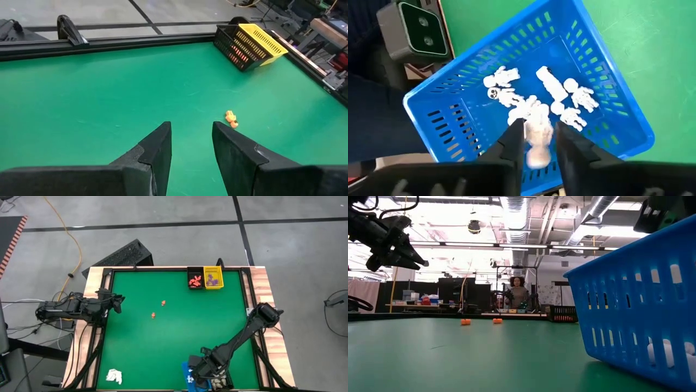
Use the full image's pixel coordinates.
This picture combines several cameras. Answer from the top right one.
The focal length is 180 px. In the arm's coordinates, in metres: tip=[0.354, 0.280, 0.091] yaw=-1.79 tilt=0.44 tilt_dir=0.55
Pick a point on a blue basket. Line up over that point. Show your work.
Blue basket: at (603, 92)
Going straight down, the gripper lands at: (552, 115)
Offset right in the image ~ 0.041 m
Offset up in the image ~ 0.021 m
Image right, in the arm's axes = (cos(yaw), sin(yaw)) = (cos(-1.79), sin(-1.79)) = (-0.217, -0.976)
Image up, in the arm's axes = (-sin(yaw), cos(yaw)) = (0.976, -0.217)
Move = offset right * image right + offset up * image up = 0.041 * (-0.217, -0.976) + 0.021 * (0.976, -0.217) = (0.012, -0.045) m
Target = tip + move = (0.354, 0.280) + (0.012, -0.045) = (0.366, 0.235) m
Length of the move = sqrt(0.012**2 + (-0.045)**2) = 0.047 m
Lined up before the move (within 0.02 m)? 0.047 >= 0.02, so no
